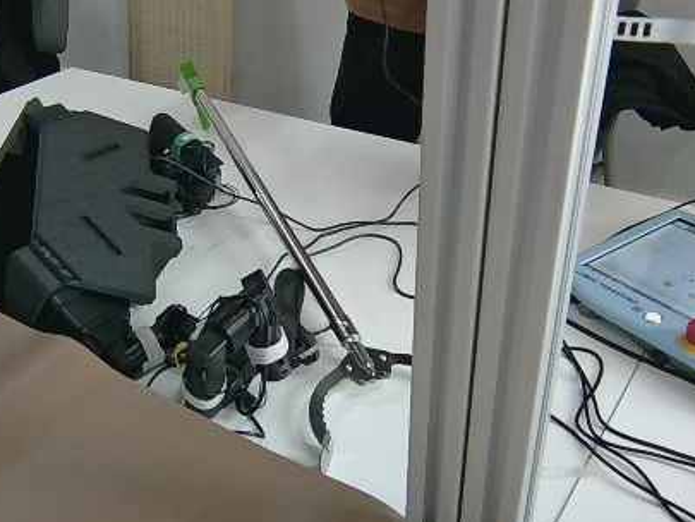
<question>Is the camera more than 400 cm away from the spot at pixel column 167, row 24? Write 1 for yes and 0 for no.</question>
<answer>0</answer>
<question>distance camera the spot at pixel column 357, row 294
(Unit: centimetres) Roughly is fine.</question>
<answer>88 cm</answer>
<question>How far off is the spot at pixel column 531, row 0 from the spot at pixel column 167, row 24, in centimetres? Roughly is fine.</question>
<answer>246 cm</answer>
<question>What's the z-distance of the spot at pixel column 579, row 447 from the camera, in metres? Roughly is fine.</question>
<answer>0.69 m</answer>
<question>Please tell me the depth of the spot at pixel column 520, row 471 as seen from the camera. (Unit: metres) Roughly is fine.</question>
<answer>0.39 m</answer>
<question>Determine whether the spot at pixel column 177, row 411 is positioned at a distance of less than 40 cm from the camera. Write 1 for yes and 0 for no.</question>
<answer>0</answer>
